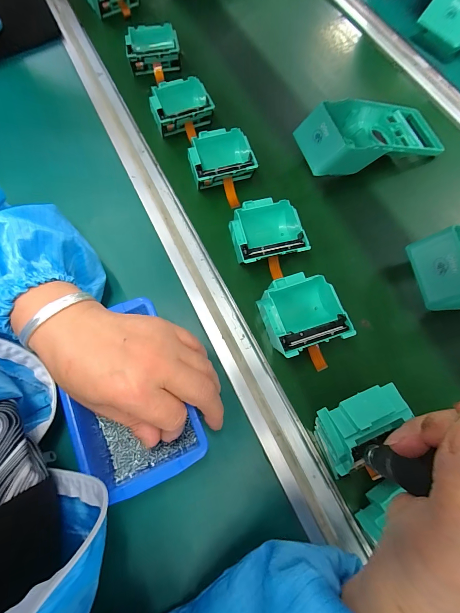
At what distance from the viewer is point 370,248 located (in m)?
0.360

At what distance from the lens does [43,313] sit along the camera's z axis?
8.91 inches

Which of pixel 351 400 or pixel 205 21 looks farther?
pixel 205 21

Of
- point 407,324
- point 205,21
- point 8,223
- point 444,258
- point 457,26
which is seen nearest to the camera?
point 8,223

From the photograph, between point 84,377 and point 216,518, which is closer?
point 84,377

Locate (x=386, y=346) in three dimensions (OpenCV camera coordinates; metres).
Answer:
(0.169, 0.043, 0.317)

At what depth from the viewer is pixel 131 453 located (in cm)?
26.2

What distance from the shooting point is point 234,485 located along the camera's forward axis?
10.69 inches

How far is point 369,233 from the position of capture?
367 millimetres

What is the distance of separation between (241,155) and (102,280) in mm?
235

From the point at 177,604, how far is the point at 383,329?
1.031 ft

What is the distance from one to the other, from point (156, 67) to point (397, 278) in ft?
1.445

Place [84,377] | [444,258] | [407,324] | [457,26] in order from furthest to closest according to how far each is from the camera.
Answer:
[457,26] > [407,324] > [444,258] > [84,377]

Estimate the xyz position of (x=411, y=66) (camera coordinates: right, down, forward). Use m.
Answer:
(0.283, -0.374, 0.459)

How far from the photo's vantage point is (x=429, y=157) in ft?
1.316

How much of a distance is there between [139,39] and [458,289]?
539 mm

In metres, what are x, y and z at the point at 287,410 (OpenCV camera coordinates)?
(0.057, 0.103, 0.292)

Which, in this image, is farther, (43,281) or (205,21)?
(205,21)

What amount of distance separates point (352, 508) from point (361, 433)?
9.1 cm

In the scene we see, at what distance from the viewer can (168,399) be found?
0.212m

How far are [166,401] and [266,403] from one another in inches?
4.58

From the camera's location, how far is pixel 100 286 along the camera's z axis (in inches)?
11.88

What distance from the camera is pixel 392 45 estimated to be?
468mm
